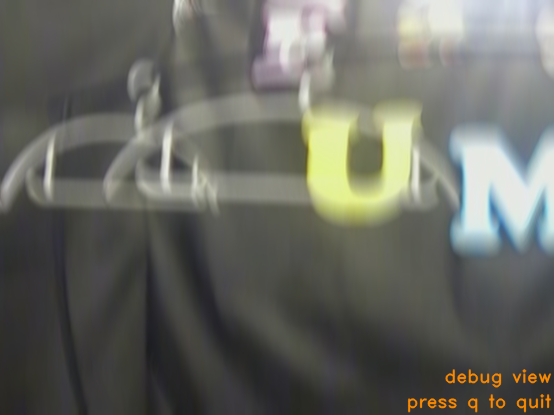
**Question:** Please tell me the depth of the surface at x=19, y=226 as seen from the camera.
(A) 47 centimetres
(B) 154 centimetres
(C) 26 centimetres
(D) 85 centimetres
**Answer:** D

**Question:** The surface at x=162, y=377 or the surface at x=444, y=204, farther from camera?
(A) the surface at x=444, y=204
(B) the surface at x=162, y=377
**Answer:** B

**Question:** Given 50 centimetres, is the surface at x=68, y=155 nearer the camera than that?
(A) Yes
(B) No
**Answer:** B

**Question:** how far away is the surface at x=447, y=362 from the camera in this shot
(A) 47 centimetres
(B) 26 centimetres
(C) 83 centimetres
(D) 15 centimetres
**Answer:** C

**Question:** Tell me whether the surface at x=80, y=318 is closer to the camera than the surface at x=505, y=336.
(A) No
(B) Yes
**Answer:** A

